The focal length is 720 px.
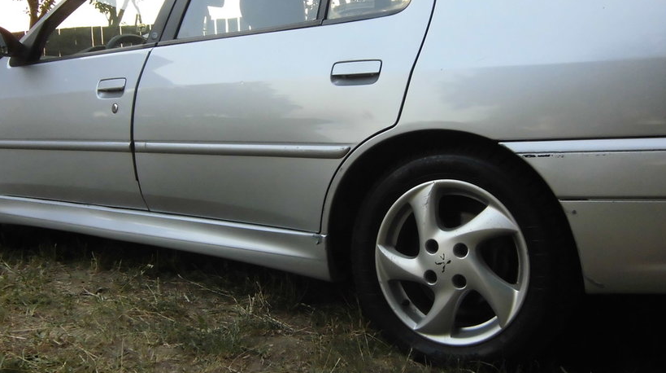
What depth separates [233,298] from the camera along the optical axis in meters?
2.98

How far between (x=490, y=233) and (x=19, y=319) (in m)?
1.81

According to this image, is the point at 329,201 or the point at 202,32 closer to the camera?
the point at 329,201

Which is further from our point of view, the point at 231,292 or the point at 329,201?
the point at 231,292

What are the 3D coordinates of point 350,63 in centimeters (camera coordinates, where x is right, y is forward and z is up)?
(6, 232, 40)

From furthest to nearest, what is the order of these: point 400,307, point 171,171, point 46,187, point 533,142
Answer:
1. point 46,187
2. point 171,171
3. point 400,307
4. point 533,142

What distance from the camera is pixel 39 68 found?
3421mm

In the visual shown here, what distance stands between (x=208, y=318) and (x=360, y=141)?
1.00 m

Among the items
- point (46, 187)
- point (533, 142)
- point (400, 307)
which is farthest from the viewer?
point (46, 187)

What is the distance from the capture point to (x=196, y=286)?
317cm

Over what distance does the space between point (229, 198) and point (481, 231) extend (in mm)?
1025

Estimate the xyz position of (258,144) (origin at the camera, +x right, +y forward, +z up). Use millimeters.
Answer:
(-263, 2527, 147)

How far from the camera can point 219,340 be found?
2437 mm

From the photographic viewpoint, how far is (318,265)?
249cm

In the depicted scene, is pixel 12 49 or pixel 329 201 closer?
pixel 329 201

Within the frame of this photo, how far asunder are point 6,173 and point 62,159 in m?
0.49

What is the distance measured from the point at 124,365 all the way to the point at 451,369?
3.38 feet

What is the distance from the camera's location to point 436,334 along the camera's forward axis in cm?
225

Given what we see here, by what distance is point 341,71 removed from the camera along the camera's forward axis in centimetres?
233

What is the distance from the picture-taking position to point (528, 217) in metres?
2.01

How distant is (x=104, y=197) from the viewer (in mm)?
3182

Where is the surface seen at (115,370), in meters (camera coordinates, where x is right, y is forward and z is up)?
(-0.68, 2.26, -0.57)

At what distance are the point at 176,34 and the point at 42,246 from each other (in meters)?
1.48
